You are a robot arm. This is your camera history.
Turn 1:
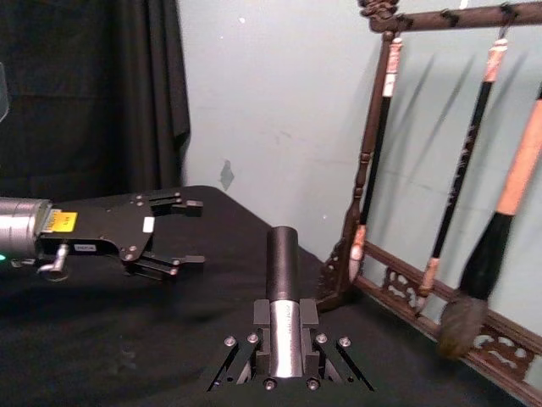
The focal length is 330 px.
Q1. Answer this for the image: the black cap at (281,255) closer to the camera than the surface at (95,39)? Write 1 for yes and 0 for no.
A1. 1

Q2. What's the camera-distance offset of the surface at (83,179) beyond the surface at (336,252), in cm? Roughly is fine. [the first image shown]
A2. Estimated 48 centimeters.

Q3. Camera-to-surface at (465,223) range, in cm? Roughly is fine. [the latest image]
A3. It's 35 centimeters away.

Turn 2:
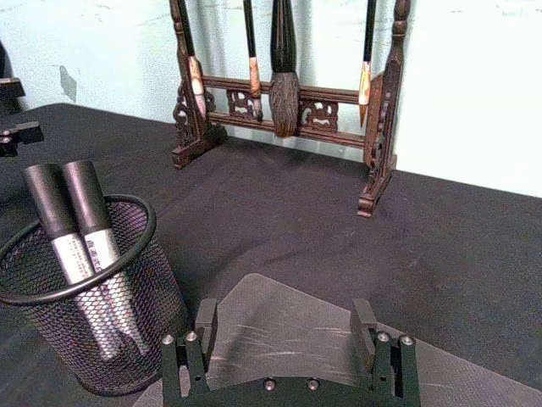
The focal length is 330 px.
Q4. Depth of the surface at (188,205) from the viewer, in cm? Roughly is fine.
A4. That's 37 centimeters.

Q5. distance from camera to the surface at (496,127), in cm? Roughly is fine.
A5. It's about 32 centimeters away.

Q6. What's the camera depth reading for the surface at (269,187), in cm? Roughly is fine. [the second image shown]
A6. That's 39 centimeters.

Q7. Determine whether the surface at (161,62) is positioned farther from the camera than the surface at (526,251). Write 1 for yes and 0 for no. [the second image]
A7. 1

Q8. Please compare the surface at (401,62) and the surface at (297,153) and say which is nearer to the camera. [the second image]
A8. It looks like the surface at (401,62) is nearer.

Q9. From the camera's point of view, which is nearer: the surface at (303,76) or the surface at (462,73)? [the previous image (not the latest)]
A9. Looks like the surface at (462,73).

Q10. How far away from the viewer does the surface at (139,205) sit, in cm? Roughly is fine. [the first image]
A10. It's roughly 35 centimeters from the lens.

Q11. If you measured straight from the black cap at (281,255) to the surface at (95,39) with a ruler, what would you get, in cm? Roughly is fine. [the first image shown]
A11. 86 centimeters or so.

